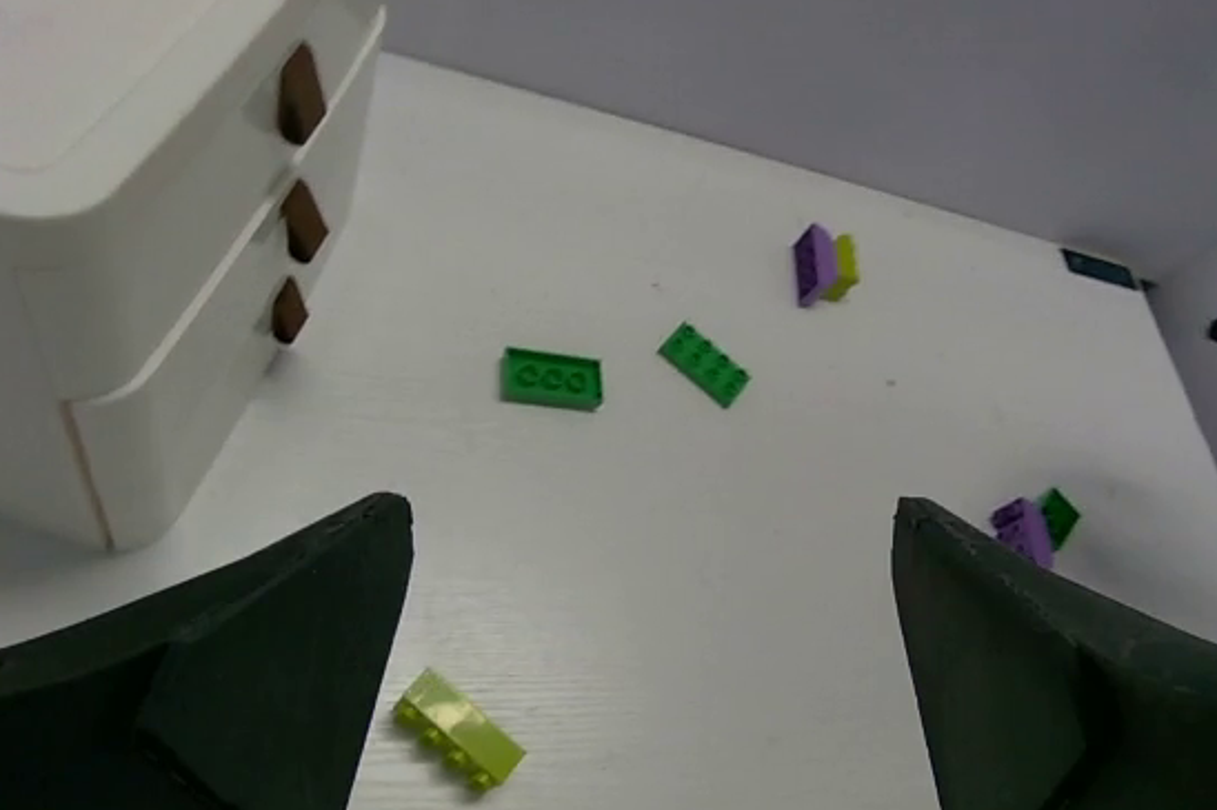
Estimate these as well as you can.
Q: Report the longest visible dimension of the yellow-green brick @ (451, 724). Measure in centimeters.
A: 6.3
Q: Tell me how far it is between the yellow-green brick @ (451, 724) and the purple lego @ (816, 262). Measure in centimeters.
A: 44.1
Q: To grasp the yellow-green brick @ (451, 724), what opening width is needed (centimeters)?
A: 2.5
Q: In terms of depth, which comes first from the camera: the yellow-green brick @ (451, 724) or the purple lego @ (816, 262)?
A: yellow-green brick
